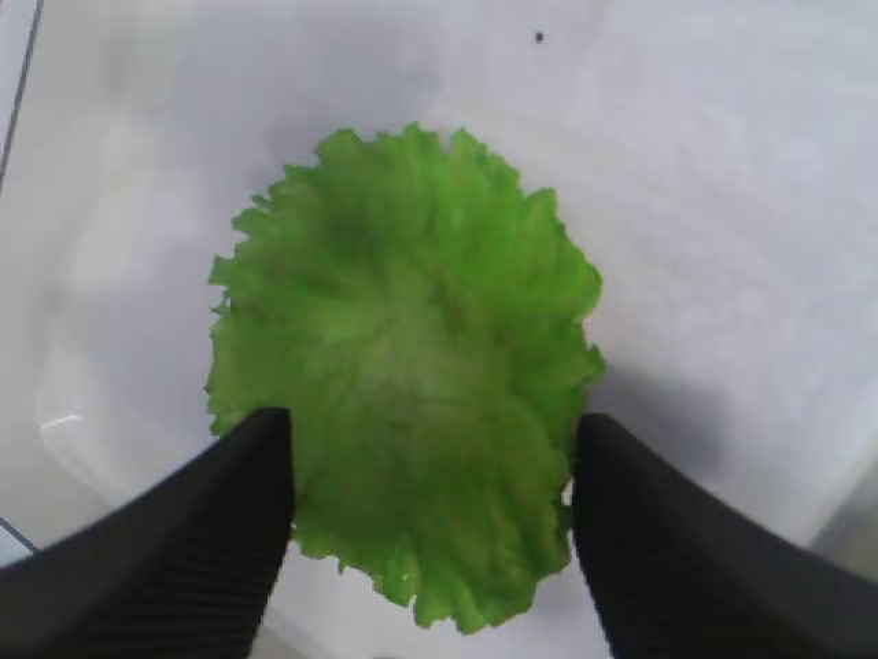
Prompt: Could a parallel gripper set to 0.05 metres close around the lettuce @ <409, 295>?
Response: No.

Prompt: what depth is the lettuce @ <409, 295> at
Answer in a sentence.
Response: That's 0.152 metres.

